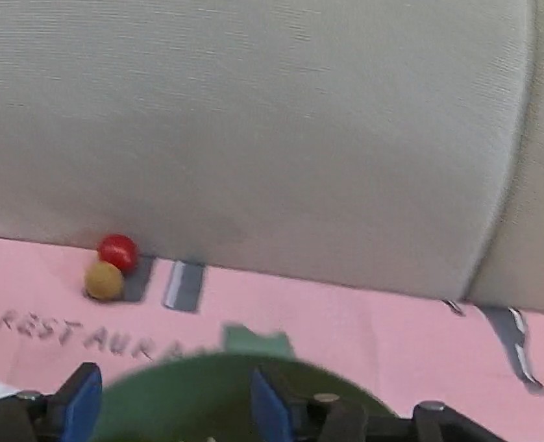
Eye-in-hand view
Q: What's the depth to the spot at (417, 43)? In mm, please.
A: 311 millimeters
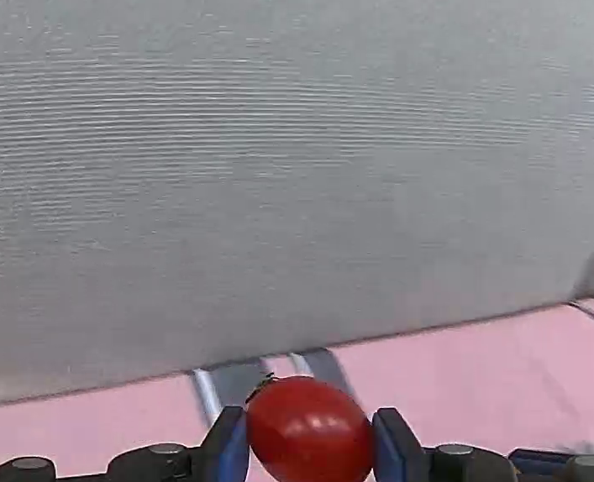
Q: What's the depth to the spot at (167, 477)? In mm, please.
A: 101 millimeters
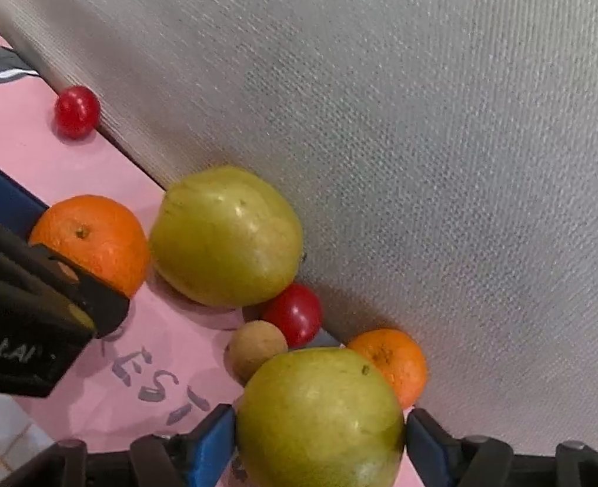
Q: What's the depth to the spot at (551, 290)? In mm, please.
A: 182 millimeters
